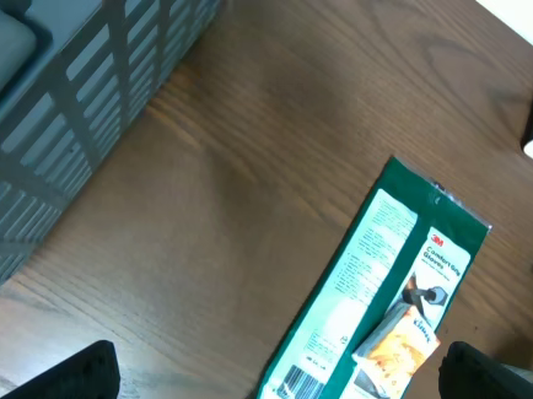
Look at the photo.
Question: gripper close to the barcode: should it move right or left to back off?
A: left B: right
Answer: A: left

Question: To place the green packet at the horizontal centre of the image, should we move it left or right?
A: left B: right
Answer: A: left

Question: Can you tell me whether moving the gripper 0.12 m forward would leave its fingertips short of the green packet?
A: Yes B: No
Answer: A: Yes

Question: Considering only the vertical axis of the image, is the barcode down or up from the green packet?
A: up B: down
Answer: B: down

